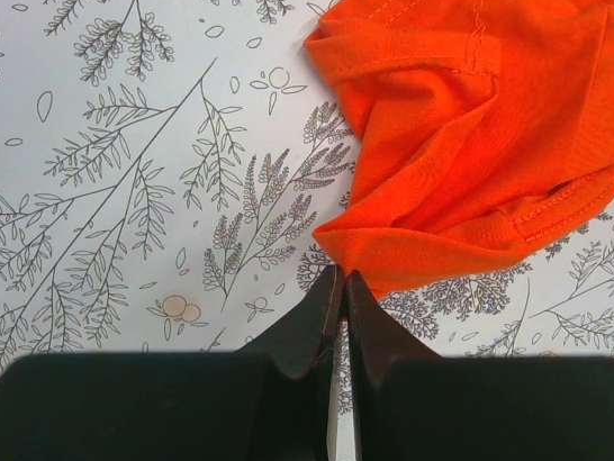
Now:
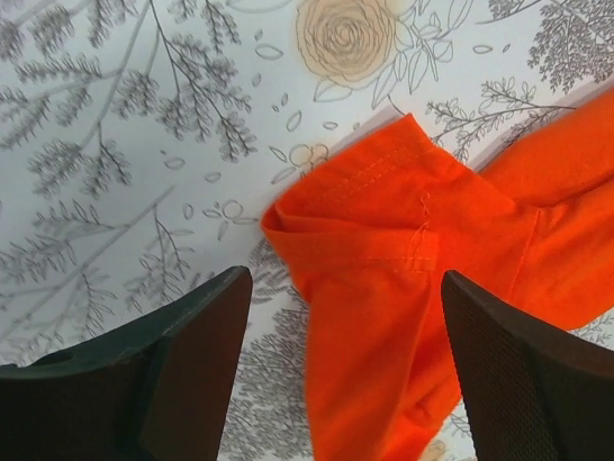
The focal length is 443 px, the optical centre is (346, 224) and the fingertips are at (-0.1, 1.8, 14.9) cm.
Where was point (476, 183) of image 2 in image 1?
out of view
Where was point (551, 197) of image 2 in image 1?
out of view
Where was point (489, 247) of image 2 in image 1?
[558, 48]
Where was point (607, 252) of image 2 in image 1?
out of view
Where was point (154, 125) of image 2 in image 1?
out of view
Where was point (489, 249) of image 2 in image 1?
[558, 49]
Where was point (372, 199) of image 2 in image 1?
[422, 20]
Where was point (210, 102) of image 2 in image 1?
out of view
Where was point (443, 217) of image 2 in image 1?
[501, 28]
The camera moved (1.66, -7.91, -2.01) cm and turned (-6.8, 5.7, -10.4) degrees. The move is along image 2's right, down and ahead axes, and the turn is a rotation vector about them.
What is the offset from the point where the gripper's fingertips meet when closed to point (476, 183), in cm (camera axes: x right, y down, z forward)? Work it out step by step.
Match in image 1: out of view, so can't triangulate
Depth ≈ 18.9 cm
Right of the camera = (x - centre x) · depth / focal length = (476 - 346) · 18.9 / 443 = 5.5 cm
Down from the camera = (y - centre y) · depth / focal length = (183 - 224) · 18.9 / 443 = -1.7 cm
Offset = (right, down, depth) - fingertips = (5.5, -1.7, 18.9) - (-0.1, 1.8, 14.9) = (5.6, -3.5, 4.0) cm
Between the fingers? no
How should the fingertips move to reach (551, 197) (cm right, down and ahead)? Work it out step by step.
Match in image 1: out of view, so can't triangulate
Depth ≈ 19.5 cm
Right of the camera = (x - centre x) · depth / focal length = (551 - 346) · 19.5 / 443 = 9.0 cm
Down from the camera = (y - centre y) · depth / focal length = (197 - 224) · 19.5 / 443 = -1.2 cm
Offset = (right, down, depth) - fingertips = (9.0, -1.2, 19.5) - (-0.1, 1.8, 14.9) = (9.1, -3.0, 4.6) cm
Between the fingers? no
